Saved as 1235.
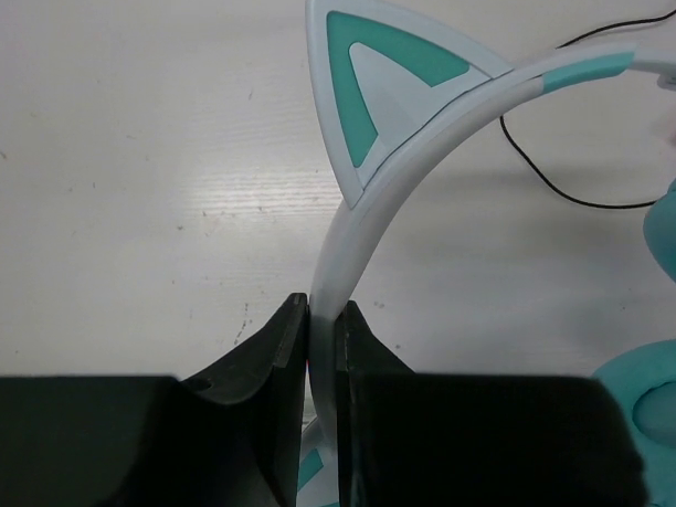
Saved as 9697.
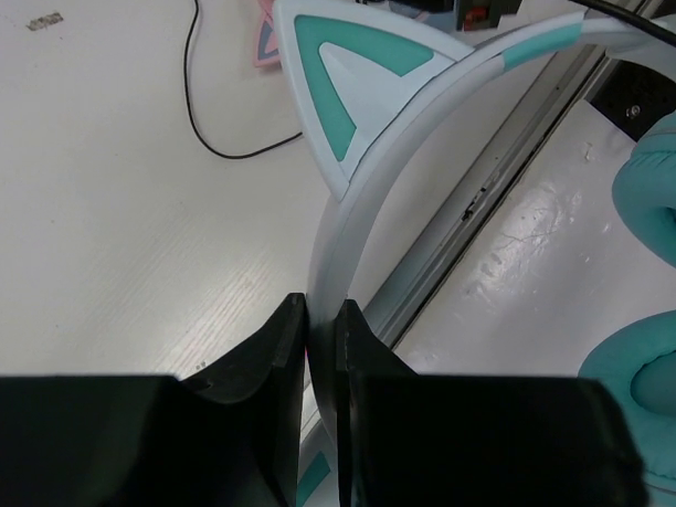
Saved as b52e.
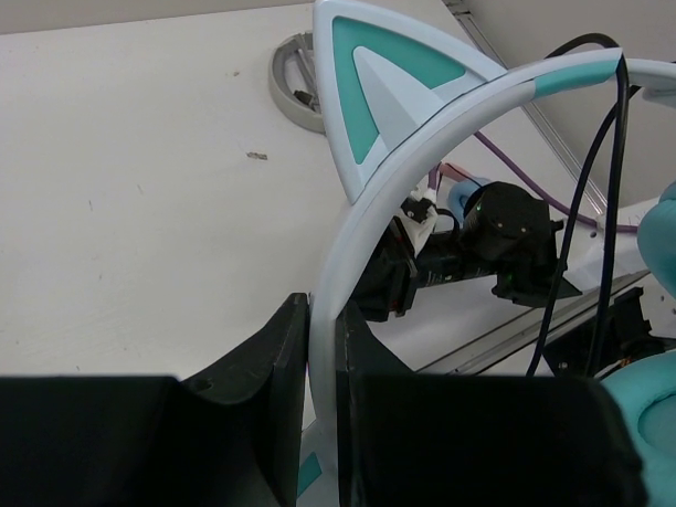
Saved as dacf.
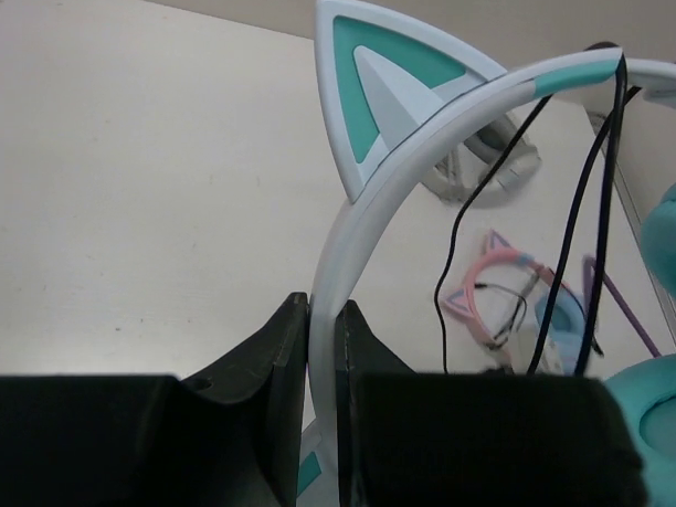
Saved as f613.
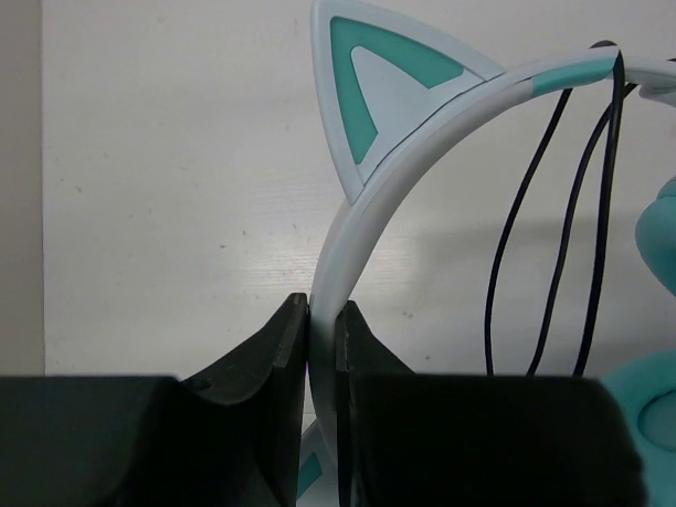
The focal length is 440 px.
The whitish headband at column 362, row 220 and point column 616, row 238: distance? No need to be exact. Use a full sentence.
Measured in 3D, the distance from the whitish headband at column 362, row 220 to point column 616, row 238 is 32 cm.
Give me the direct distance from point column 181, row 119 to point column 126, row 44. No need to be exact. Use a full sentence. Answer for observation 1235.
Measured point to point, point column 181, row 119 and point column 126, row 44 are 8 cm apart.
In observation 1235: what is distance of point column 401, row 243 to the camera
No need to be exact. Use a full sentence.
Measured from the camera, point column 401, row 243 is 37 cm away.
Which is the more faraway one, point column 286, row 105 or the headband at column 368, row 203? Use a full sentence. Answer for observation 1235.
Comparing the headband at column 368, row 203 and point column 286, row 105, the more distant object is point column 286, row 105.
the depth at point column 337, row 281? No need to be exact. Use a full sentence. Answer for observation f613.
The camera sees point column 337, row 281 at a depth of 13 cm.
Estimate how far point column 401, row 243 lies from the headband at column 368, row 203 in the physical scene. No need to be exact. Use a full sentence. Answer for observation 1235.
From the headband at column 368, row 203 to point column 401, row 243 it is 26 cm.
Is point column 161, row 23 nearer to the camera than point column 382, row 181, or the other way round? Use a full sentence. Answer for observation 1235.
Out of point column 382, row 181 and point column 161, row 23, closest to the camera is point column 382, row 181.
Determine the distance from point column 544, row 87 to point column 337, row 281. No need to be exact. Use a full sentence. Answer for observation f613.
Measured point to point, point column 544, row 87 and point column 337, row 281 are 8 cm apart.
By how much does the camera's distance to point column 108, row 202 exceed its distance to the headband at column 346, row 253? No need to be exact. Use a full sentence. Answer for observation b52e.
With the headband at column 346, row 253 set to zero depth, point column 108, row 202 sits at 45 cm.
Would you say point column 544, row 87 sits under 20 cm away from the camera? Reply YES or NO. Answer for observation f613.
YES
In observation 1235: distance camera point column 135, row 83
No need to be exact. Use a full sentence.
Relative to the camera, point column 135, row 83 sits at a depth of 38 cm.
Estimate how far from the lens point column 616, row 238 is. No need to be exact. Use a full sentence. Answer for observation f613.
The distance between the lens and point column 616, row 238 is 35 cm.
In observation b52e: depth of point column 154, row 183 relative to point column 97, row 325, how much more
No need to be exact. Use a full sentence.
The range offset of point column 154, row 183 beyond point column 97, row 325 is 9 cm.
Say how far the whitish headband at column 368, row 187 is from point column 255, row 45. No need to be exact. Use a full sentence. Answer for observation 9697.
The Euclidean distance from the whitish headband at column 368, row 187 to point column 255, row 45 measures 34 cm.
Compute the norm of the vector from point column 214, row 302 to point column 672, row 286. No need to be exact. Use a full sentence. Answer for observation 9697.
Measured point to point, point column 214, row 302 and point column 672, row 286 are 43 cm apart.
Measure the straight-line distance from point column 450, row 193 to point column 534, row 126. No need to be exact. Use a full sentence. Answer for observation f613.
Point column 450, row 193 and point column 534, row 126 are 9 cm apart.
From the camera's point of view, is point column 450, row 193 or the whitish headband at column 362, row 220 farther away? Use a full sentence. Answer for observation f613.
From the camera's viewpoint, the farther of the whitish headband at column 362, row 220 and point column 450, row 193 is point column 450, row 193.
